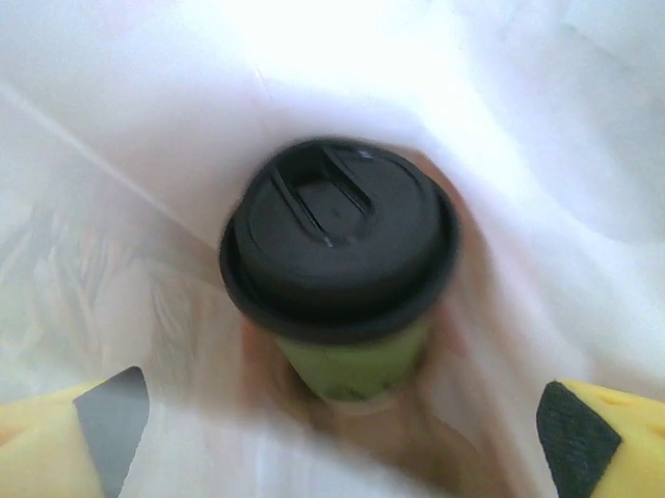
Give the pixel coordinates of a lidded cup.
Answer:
(338, 244)

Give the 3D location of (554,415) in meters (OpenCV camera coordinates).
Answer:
(0.047, 0.037, 0.086)

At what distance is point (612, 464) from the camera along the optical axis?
0.069 meters

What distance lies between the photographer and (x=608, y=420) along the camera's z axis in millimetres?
70

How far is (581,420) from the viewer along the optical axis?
77 millimetres

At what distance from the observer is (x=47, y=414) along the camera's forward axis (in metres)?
0.072

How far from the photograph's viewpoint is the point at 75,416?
0.239ft

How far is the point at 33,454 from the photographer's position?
6.3cm

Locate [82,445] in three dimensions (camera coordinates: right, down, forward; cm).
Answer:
(-4.7, 3.7, 7.4)

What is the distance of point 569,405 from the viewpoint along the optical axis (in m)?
0.081

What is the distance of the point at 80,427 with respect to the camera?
2.87 inches
